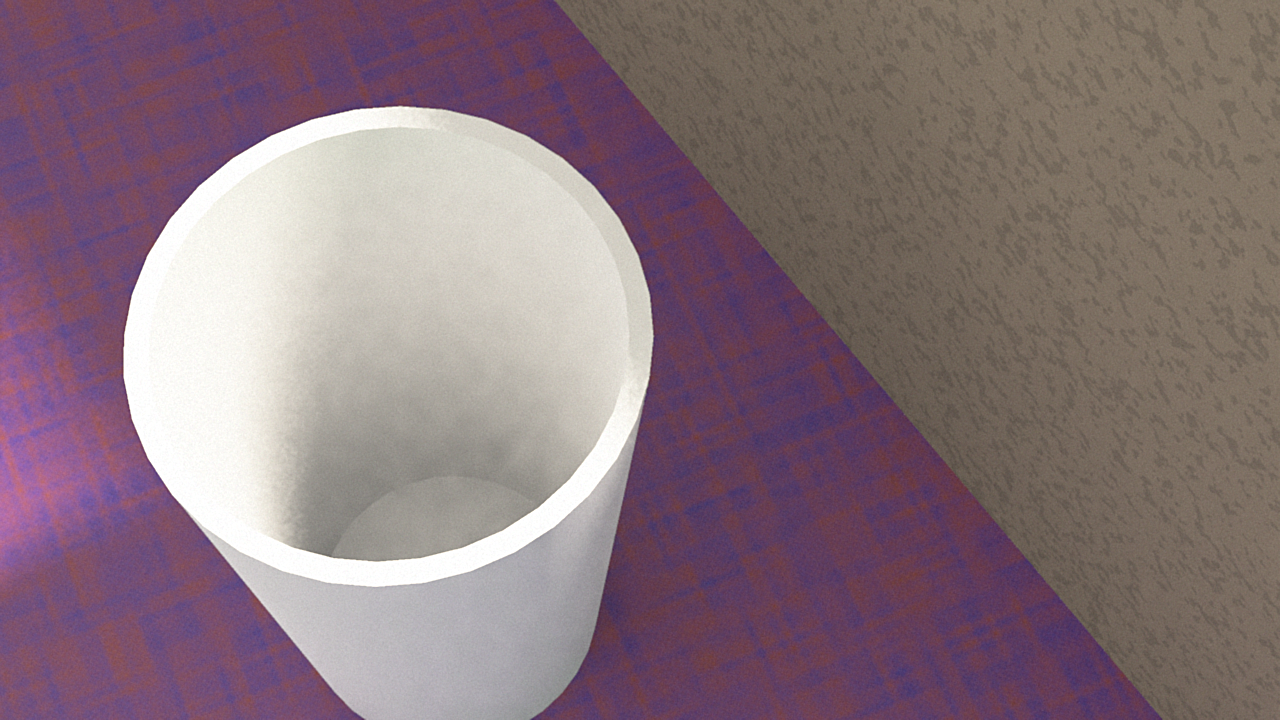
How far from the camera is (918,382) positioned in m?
0.419

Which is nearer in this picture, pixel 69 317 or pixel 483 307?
pixel 483 307

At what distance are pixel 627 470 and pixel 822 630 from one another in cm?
8.0

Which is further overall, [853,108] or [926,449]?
[926,449]

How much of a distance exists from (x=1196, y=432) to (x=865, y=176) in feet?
0.235

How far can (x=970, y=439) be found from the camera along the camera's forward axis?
1.357 feet

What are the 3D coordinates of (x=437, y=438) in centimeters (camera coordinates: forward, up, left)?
(41.5, -1.2, 3.2)

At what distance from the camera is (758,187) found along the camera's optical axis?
43.2cm

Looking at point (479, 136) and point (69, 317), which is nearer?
point (479, 136)

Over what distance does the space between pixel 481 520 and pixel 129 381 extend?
10.4 cm

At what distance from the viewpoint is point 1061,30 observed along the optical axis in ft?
1.007

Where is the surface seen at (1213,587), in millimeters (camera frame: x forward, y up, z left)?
(364, -31, -79)

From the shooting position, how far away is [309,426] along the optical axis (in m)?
0.393

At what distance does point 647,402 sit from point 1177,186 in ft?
0.482

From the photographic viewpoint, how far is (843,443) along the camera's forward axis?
1.417 ft

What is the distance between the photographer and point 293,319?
14.63 inches

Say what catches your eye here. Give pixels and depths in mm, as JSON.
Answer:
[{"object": "cup", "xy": [402, 400], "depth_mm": 403}]

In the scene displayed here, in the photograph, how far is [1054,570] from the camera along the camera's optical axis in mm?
415
